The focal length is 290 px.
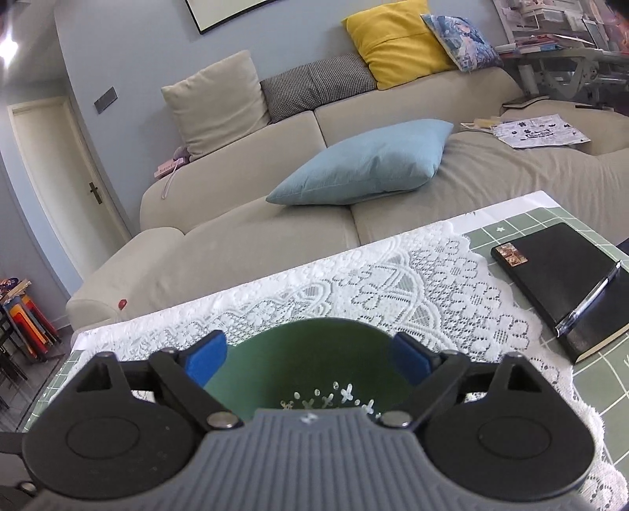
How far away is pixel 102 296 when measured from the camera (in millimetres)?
795

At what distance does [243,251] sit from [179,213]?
2.487ft

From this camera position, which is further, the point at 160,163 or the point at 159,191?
the point at 160,163

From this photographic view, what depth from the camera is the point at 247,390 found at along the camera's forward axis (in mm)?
259

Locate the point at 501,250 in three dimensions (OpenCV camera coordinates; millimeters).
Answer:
(251, -19, 328)

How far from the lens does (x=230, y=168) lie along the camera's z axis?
1.19 m

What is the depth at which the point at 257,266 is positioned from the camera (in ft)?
2.01

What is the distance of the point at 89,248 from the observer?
2195mm

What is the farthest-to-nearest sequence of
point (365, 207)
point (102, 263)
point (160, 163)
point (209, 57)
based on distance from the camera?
point (102, 263) > point (160, 163) > point (209, 57) > point (365, 207)

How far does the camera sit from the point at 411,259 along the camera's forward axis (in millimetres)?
419

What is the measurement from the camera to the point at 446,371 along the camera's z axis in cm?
7.6

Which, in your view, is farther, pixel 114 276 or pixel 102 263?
pixel 102 263

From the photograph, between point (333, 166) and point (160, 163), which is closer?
point (333, 166)

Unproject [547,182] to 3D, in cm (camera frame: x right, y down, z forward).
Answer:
(51.9, -17.9, 46.9)

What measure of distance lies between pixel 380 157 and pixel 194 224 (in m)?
0.95

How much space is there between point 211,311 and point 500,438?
522 mm

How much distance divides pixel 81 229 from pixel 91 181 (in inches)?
23.40

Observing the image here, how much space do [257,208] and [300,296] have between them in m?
0.55

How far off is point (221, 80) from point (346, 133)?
2.043 ft

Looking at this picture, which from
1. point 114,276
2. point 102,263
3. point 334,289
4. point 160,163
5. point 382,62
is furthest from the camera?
point 102,263

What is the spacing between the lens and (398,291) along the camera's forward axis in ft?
1.22

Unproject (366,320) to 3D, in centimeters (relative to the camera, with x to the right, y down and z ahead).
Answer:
(6.9, 6.8, 34.8)

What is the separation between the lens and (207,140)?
3.970 feet
